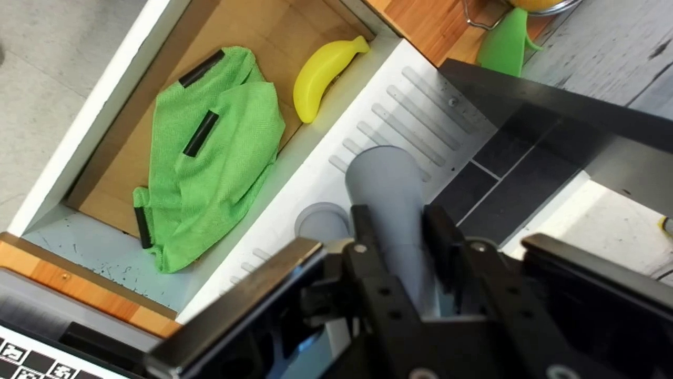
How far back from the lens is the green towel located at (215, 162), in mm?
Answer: about 371 mm
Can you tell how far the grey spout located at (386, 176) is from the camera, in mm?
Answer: about 172 mm
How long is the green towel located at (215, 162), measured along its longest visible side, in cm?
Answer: about 22.5 cm
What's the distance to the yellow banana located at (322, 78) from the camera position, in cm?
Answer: about 37.1 cm
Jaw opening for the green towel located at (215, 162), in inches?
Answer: about 4.5 in
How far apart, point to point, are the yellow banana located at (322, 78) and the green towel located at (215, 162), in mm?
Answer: about 130 mm
